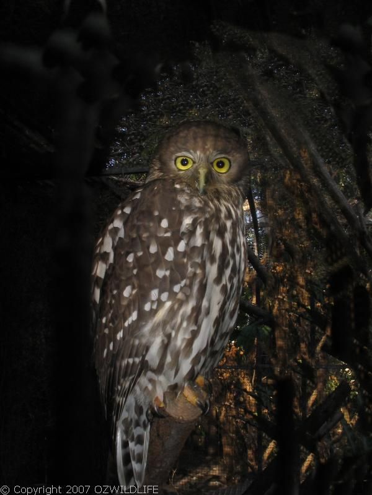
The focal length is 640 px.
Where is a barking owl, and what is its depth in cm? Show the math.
Pixel: (169, 283)
Opposite edges: (119, 481), (209, 122)
Span in the image = √((209 − 119)² + (481 − 122)²) = 370 px
Actual span ≈ 37.5 cm
Distance = focal length × actual span ÷ span in the image = 640 × 37.5 ÷ 370 = 64.9 cm
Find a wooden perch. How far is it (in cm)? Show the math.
Pixel: (170, 434)
Opposite edges: (149, 484), (193, 388)
Span in the image = √((193 − 149)² + (484 − 388)²) = 106 px
Actual span ≈ 10.2 cm
Distance = focal length × actual span ÷ span in the image = 640 × 10.2 ÷ 106 = 61.6 cm
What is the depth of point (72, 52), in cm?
69.9
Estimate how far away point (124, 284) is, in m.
0.65
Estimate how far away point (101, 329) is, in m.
0.66
